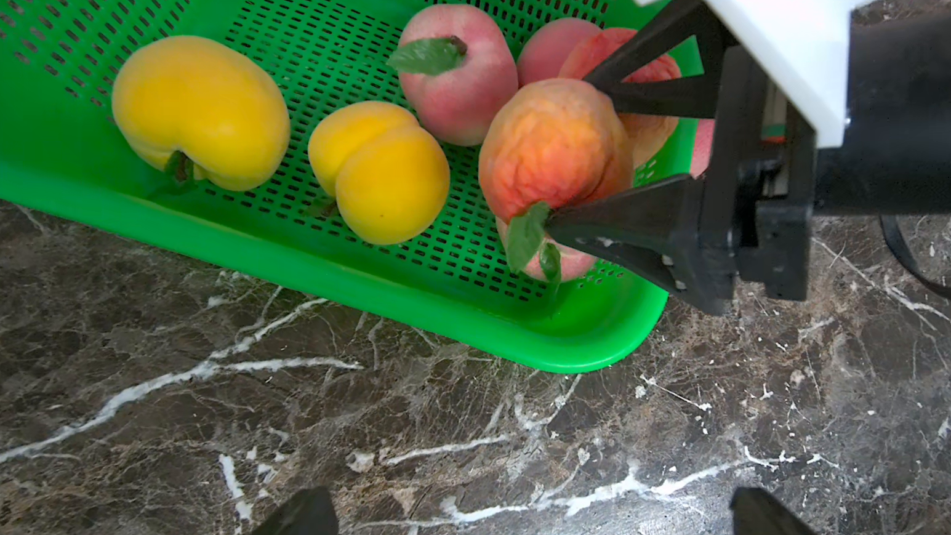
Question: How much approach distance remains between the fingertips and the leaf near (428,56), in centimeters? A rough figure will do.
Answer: 21

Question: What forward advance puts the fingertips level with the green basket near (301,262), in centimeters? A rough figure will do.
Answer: 11

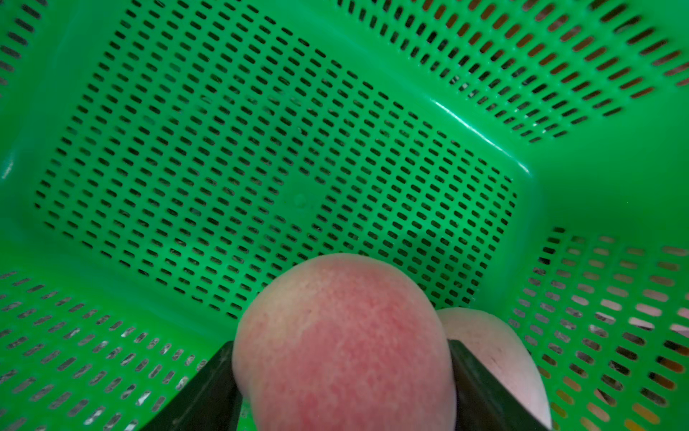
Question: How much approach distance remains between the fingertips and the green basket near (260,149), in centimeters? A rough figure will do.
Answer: 9

